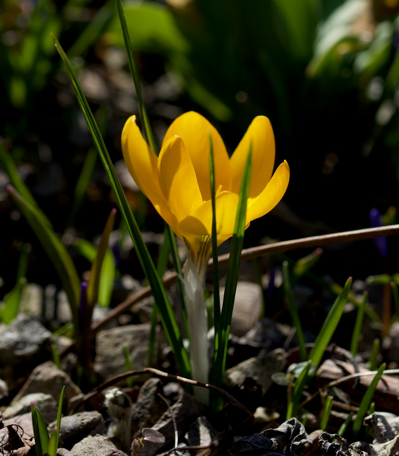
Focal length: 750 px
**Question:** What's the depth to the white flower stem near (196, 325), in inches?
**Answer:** 7.3 inches.

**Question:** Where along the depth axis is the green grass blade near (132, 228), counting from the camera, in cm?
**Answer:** 17.5 centimeters.

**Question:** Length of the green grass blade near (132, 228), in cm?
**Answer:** 8.6 centimeters.

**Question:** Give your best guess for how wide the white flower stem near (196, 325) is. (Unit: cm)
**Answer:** 0.5 centimeters.

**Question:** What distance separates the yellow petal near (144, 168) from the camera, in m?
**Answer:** 0.176 meters.

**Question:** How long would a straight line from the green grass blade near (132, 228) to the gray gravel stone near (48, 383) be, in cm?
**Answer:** 5.9 centimeters.

